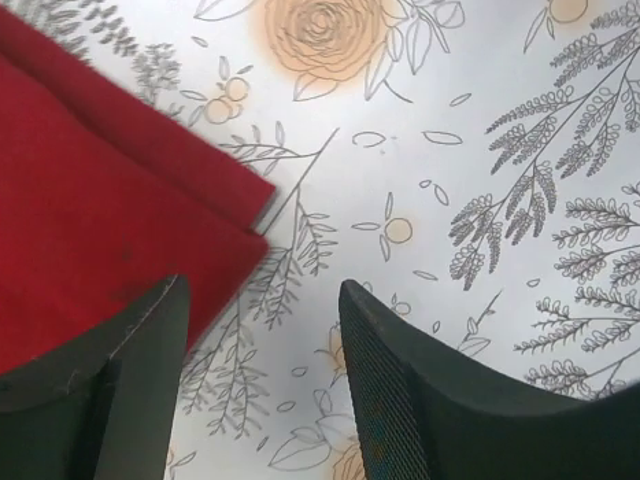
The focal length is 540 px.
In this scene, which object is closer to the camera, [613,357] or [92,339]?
[92,339]

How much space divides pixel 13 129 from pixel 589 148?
0.627 ft

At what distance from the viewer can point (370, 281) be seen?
19.7 centimetres

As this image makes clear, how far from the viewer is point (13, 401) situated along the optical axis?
6.2 centimetres

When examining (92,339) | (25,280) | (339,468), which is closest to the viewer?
(92,339)

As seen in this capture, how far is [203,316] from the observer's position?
186 millimetres

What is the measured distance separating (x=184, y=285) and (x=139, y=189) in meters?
0.048

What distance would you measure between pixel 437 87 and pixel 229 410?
14.3cm

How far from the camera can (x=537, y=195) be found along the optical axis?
18.6cm

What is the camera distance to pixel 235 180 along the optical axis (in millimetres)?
188

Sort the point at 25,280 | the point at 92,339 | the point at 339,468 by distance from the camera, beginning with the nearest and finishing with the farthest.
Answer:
the point at 92,339
the point at 25,280
the point at 339,468

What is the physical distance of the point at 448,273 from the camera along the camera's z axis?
19.4 cm

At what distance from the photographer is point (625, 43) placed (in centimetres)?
17.6

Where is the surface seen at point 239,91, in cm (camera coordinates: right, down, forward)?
(-2.9, -5.3, 18.8)

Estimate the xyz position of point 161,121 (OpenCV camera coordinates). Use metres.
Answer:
(-0.057, -0.042, 0.186)

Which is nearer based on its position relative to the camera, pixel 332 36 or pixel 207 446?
pixel 332 36

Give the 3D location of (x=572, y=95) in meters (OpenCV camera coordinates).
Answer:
(0.081, -0.047, 0.180)

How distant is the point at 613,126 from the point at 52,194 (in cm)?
18.5

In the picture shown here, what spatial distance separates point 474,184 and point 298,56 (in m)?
0.074

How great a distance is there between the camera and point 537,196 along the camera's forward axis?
186 millimetres

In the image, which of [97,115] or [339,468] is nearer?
[97,115]

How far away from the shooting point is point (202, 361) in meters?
0.208

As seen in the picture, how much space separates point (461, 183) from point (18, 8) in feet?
0.574
